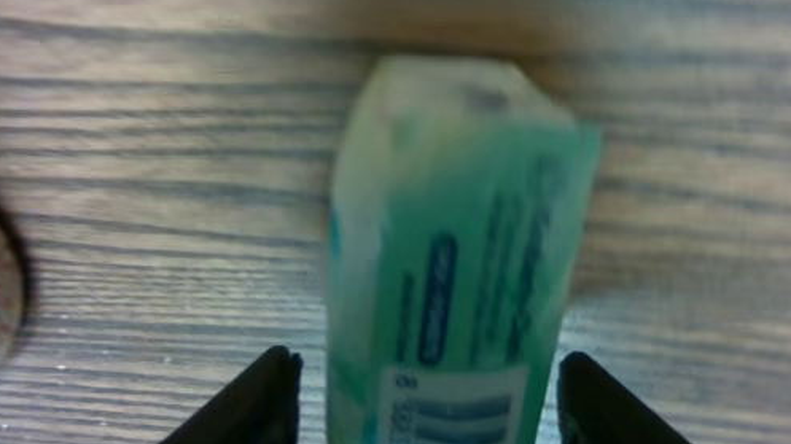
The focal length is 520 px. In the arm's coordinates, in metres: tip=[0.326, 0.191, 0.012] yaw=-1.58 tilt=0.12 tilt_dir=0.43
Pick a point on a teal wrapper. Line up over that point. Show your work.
Teal wrapper: at (427, 268)
Where the gripper would land: (441, 376)
Error right in the picture ≈ -0.001 m
Error up in the picture ≈ 0.031 m
Picture right, in the arm's axes = (cos(yaw), sin(yaw)) = (cos(-1.58), sin(-1.58)) = (-0.009, -1.000)
Picture up, in the arm's axes = (-sin(yaw), cos(yaw)) = (1.000, -0.009)
Move = error right × picture right + error up × picture up = -0.001 × (-0.009, -1.000) + 0.031 × (1.000, -0.009) = (0.031, 0.001) m
New position = tip + move = (0.326, 0.191) + (0.031, 0.001) = (0.357, 0.192) m
Distance to move = √(0.031² + 0.001²) = 0.031 m
Lined up before the move (within 0.02 m)? 0.031 ≥ 0.02, so no
